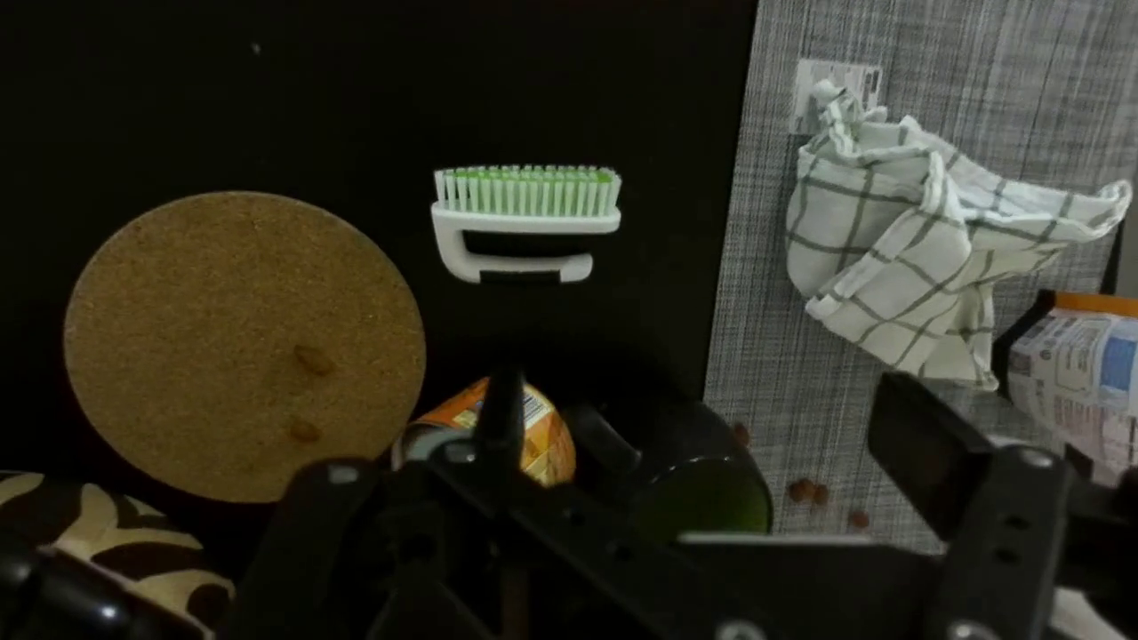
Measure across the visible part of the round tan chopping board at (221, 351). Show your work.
True size ≈ 17.8 cm
Edges: (84, 412), (398, 273)
Apparent size = √((398 - 84)² + (412 - 273)²) = 343 px
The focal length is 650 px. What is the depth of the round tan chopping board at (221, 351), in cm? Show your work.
Depth = focal length × true size / apparent size = 650 × 17.8 / 343 = 33.7 cm
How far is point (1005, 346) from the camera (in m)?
0.499
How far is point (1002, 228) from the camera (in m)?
0.366
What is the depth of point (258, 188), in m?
0.342
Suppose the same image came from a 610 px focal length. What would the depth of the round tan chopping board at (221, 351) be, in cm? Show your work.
Depth = focal length × true size / apparent size = 610 × 17.8 / 343 = 31.7 cm
